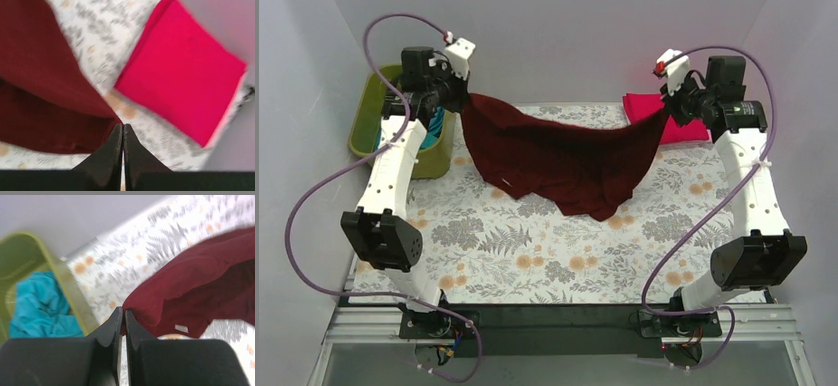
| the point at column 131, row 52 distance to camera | 0.492 meters |
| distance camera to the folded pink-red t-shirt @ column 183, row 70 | 0.471 meters |
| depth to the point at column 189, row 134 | 0.471 meters |
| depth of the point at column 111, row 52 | 0.477 meters |
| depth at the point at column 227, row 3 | 0.459 meters |
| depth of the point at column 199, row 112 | 0.474 meters |
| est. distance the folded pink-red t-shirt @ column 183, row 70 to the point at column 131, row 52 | 0.111 meters |
